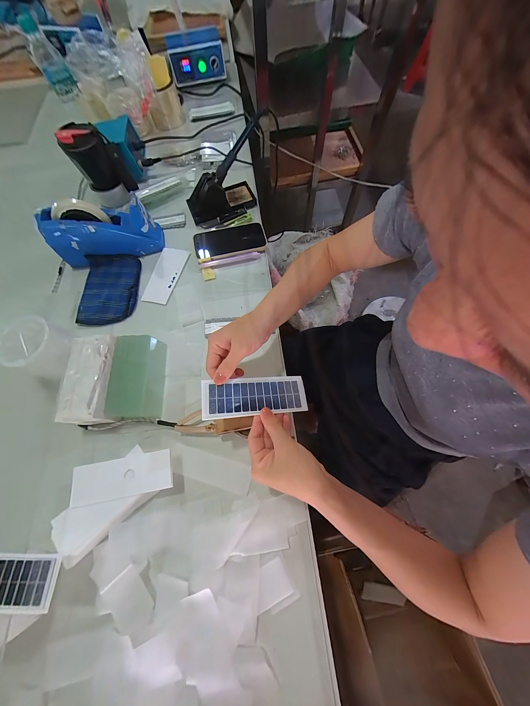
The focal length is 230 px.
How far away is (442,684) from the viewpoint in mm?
479

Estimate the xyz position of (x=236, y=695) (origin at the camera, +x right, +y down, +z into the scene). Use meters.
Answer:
(-0.034, 0.401, 0.273)

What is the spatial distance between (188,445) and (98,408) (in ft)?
0.49

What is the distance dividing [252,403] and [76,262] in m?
0.52

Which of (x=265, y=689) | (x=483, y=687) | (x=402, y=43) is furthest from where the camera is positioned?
(x=402, y=43)

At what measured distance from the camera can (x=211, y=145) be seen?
649mm

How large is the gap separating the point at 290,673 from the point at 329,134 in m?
1.83

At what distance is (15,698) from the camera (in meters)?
0.29

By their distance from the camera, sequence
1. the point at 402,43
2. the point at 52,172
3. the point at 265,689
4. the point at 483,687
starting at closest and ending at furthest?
1. the point at 265,689
2. the point at 483,687
3. the point at 52,172
4. the point at 402,43

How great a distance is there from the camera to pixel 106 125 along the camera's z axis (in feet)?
1.88

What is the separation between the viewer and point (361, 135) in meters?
1.04

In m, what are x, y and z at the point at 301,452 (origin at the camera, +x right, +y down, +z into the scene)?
(0.044, 0.119, 0.279)

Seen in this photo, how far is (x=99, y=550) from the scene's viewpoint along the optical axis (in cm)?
33.5

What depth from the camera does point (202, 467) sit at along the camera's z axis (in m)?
0.38

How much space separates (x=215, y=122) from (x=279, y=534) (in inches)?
42.12

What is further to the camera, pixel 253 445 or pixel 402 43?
pixel 402 43

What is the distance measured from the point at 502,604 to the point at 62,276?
86.1 cm

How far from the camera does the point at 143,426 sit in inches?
15.81

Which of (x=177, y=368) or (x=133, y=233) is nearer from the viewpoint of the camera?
(x=177, y=368)

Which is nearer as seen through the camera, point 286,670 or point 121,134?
point 286,670

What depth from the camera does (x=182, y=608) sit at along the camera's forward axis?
294 millimetres

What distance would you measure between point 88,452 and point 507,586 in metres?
0.57

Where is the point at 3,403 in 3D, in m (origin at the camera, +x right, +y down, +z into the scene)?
(-0.533, 0.103, 0.475)
